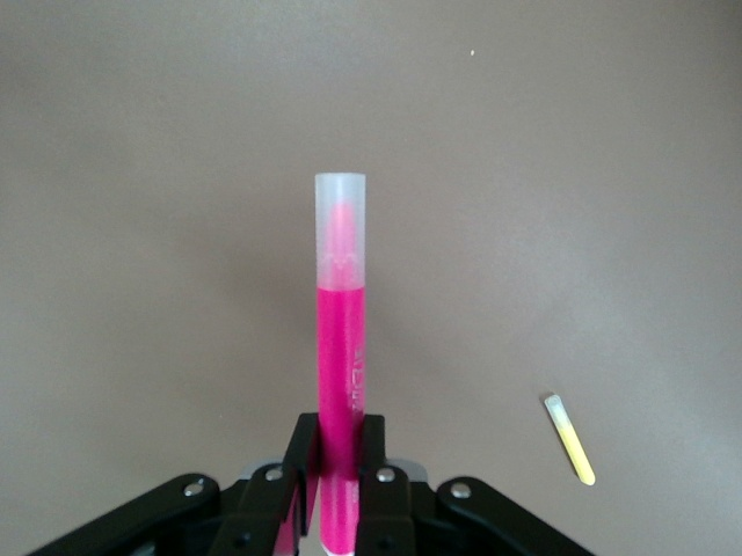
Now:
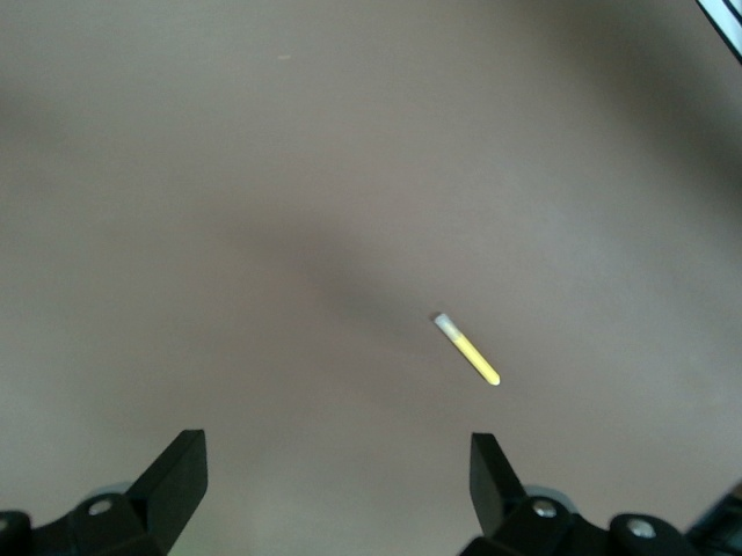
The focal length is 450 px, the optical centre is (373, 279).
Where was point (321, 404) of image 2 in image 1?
hidden
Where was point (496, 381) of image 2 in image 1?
[591, 481]
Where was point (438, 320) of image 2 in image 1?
[549, 402]
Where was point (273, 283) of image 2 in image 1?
[375, 329]
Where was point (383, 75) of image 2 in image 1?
[579, 101]
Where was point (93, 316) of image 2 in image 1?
[138, 334]
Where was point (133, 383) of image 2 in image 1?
[167, 425]
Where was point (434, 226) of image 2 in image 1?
[578, 293]
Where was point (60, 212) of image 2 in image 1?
[131, 192]
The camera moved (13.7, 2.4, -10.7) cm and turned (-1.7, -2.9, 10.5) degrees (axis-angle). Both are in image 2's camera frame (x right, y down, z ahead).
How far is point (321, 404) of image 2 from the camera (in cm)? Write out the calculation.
Match in image 1: hidden, so can't triangulate
Estimated depth ≈ 55.9 cm
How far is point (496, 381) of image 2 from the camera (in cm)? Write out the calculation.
Match in image 1: (591, 481)
Lens distortion: small
Corrected for the turn = (591, 481) rotated by (1.7, 2.9, -10.5) degrees = (650, 425)
Disparity in x = 650 - 496 = 154 px
Pixels from centre = 650 - 373 = 277 px
Depth = (focal length · move right - pixels from centre · move ahead) / disparity = (450 · 13.7 - 277 · (-10.7)) / 154 = (6165 - (-2963.9)) / 154 = 9128.9 / 154 = 59.3 cm
